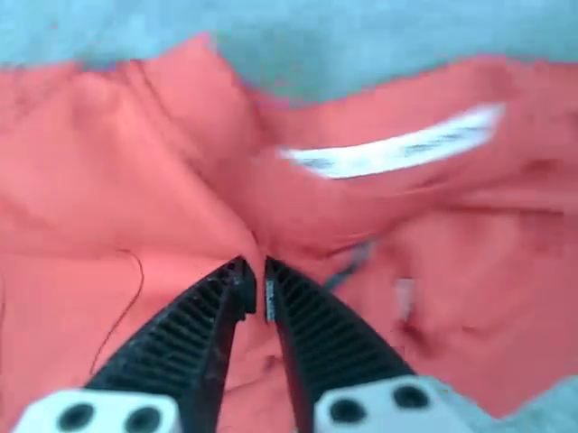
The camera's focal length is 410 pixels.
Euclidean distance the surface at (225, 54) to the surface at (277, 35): 20 millimetres
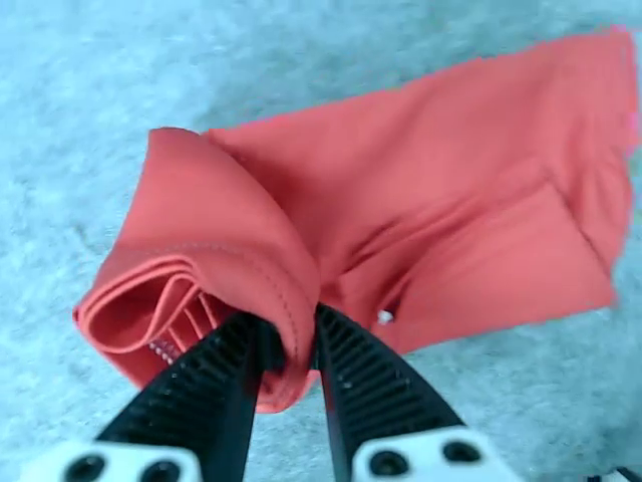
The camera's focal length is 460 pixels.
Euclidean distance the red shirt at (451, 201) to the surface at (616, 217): 85 millimetres
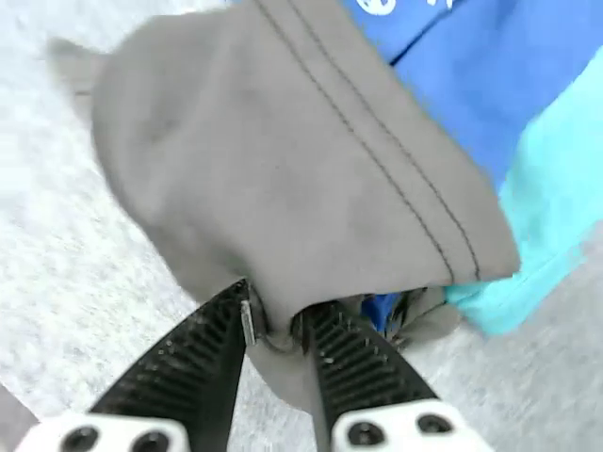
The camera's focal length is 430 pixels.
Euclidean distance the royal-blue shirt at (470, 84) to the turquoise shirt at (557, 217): 87 millimetres
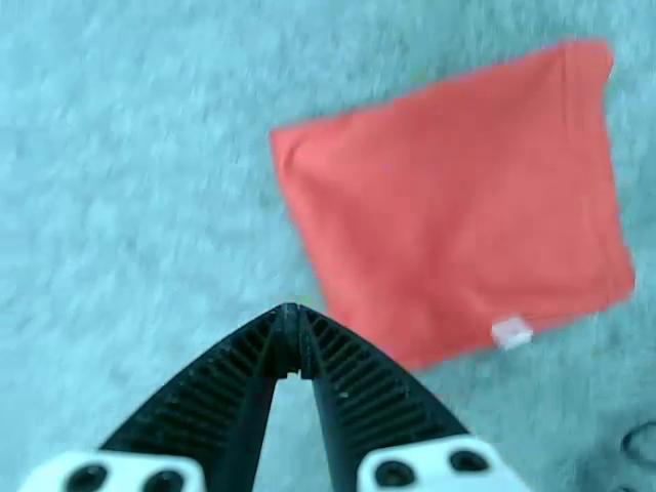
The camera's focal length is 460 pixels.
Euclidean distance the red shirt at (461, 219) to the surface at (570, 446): 154 millimetres
